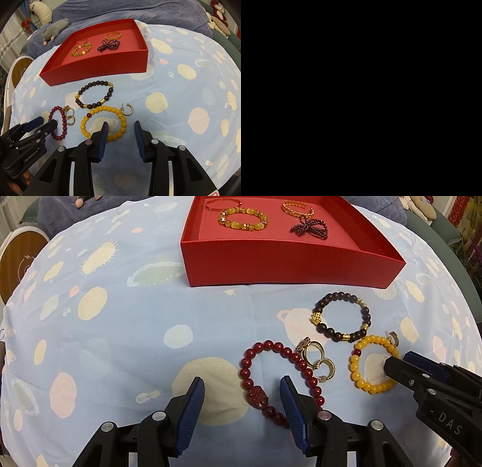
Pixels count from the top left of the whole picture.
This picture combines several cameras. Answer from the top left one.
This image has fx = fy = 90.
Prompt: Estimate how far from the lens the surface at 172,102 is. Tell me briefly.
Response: Its depth is about 12.9 centimeters.

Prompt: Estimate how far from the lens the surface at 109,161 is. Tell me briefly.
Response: Its depth is about 10.6 centimeters.

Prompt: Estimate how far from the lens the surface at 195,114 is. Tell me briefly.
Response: Its depth is about 11.3 centimeters.

